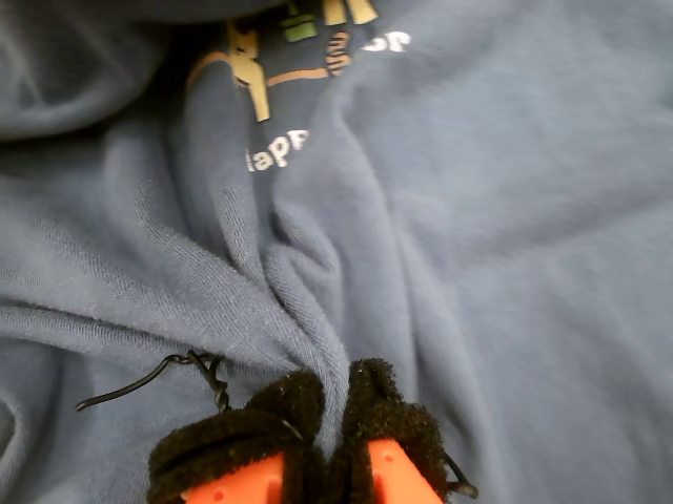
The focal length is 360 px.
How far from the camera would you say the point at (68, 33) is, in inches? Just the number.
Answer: 3.6
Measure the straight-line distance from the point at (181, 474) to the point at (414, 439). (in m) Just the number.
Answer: 0.049
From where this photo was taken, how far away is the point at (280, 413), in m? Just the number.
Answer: 0.087
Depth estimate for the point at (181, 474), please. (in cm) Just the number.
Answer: 7.2
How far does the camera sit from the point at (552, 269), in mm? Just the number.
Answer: 111
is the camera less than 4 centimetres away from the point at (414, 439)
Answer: no
